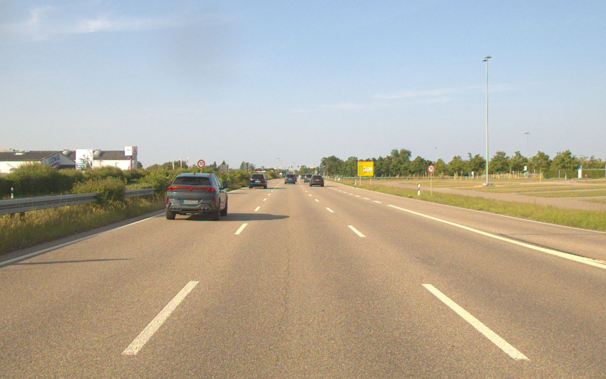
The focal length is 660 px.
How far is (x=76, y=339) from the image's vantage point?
20.5ft

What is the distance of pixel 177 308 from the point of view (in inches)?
304

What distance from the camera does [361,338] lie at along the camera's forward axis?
246 inches

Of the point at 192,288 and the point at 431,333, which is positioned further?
the point at 192,288

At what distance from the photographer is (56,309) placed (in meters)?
7.55

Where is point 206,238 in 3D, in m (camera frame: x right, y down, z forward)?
(-2.37, 1.16, 16.36)

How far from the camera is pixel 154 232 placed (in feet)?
58.5

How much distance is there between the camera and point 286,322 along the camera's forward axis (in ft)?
23.3

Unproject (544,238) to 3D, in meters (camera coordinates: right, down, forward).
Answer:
(6.47, 1.26, 17.56)

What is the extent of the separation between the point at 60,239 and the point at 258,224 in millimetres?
7082

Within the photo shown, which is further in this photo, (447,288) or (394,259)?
(394,259)

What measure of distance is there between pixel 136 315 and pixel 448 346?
341cm

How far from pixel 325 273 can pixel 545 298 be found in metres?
3.46

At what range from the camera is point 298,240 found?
1599 cm

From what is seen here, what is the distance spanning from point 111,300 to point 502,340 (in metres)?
4.66

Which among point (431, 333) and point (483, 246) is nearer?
point (431, 333)

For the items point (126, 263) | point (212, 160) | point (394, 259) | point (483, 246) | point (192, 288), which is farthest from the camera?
point (212, 160)

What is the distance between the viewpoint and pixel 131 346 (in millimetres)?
5927

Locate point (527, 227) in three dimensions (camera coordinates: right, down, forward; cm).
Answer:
(732, 117, 2146)

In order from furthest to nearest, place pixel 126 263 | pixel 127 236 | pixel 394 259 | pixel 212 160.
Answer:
pixel 212 160, pixel 127 236, pixel 394 259, pixel 126 263

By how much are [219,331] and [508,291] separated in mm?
4437

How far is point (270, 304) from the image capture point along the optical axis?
26.2 feet

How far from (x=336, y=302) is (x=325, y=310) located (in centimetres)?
37
